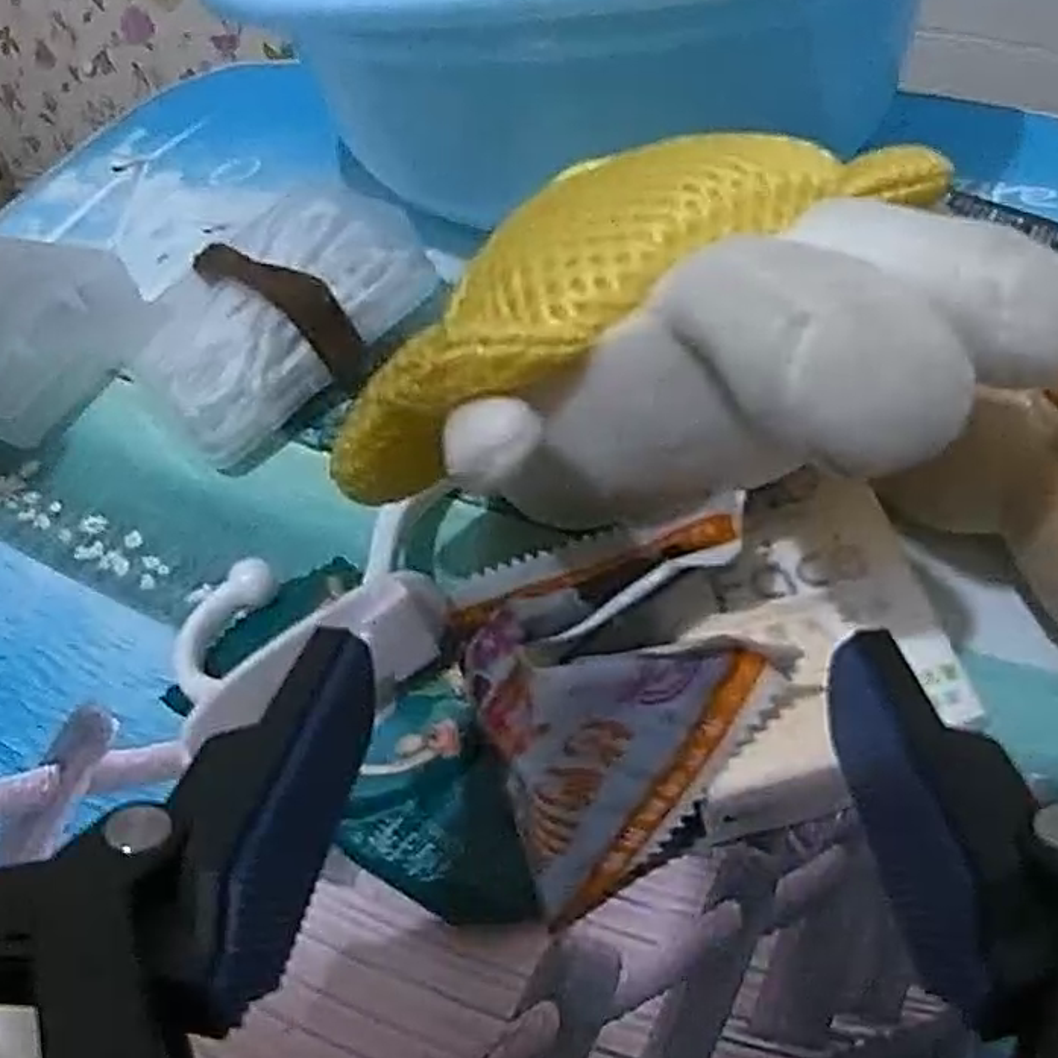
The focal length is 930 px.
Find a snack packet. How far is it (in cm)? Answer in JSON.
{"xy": [609, 750], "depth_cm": 12.7}
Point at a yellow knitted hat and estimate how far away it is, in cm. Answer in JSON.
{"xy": [609, 228], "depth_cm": 13.2}
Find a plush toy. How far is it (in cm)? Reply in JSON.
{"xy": [692, 318], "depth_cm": 11.5}
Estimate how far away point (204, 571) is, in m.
0.20
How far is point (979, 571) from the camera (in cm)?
17.9
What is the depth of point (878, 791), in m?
0.09
